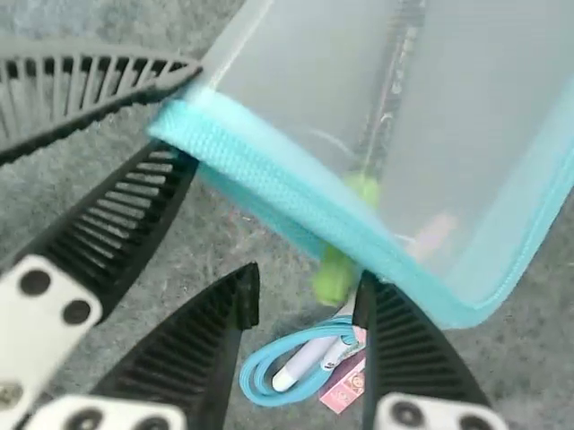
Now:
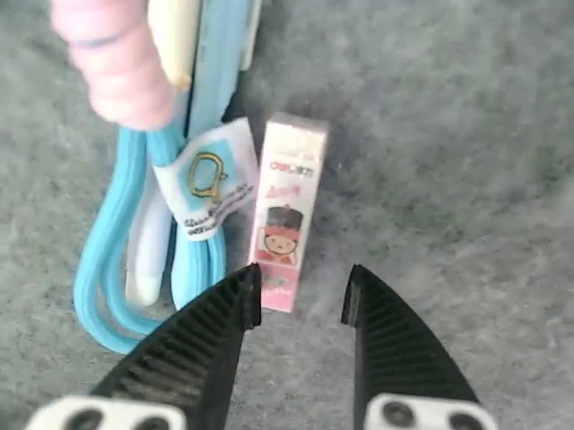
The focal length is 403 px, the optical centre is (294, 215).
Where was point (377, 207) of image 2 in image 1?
hidden
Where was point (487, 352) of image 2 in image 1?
out of view
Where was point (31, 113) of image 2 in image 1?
[287, 279]
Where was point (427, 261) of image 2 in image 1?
hidden
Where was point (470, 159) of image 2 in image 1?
[478, 373]
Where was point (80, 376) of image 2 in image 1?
hidden
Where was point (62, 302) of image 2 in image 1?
hidden
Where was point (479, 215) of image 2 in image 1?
hidden
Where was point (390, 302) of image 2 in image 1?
on the gripper
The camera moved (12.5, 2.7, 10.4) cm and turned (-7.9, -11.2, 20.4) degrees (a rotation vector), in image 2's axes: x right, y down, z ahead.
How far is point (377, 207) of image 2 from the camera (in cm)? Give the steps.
In image 1: hidden, so can't triangulate
Depth ≈ 13.0 cm
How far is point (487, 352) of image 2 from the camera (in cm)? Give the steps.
In image 1: out of view, so can't triangulate
Depth ≈ 15.4 cm
